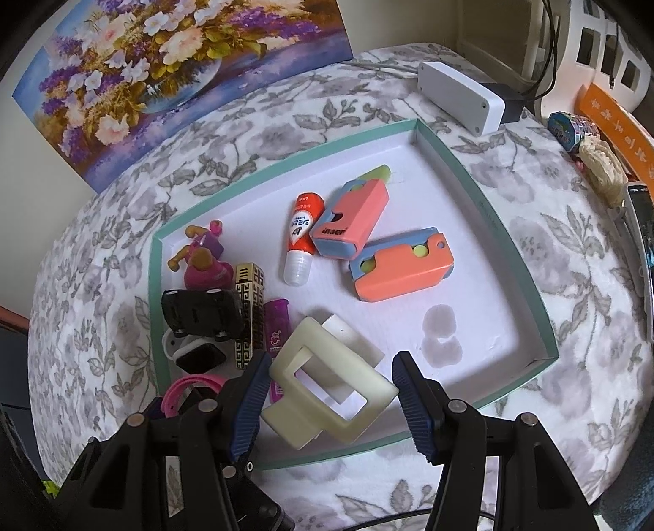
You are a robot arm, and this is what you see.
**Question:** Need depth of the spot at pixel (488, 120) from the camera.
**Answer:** ~7.7 in

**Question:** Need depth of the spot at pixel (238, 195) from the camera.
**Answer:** ~9.2 in

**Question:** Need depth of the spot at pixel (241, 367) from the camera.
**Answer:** ~6.5 in

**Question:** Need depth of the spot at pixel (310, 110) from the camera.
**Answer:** ~11.2 in

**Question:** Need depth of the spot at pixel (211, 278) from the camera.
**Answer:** ~7.3 in

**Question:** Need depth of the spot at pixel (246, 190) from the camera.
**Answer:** ~9.2 in

